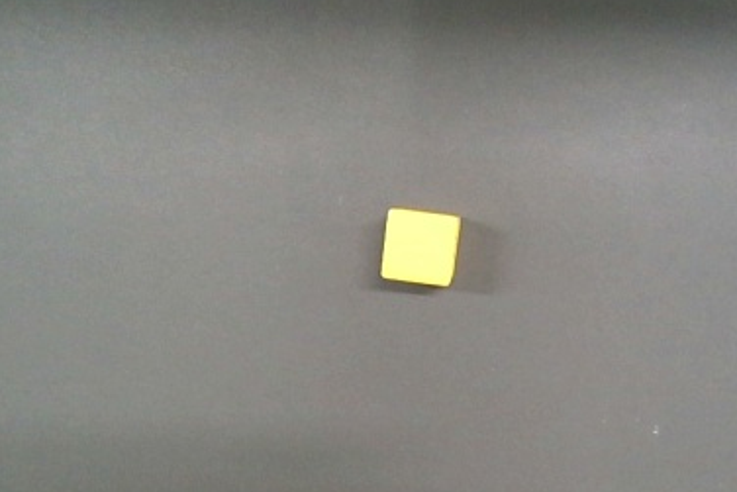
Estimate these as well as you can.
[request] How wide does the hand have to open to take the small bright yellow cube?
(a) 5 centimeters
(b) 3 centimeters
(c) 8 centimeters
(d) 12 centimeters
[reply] (a) 5 centimeters
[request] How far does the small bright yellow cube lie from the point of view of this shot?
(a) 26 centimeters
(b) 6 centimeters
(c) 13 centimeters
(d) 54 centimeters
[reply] (d) 54 centimeters
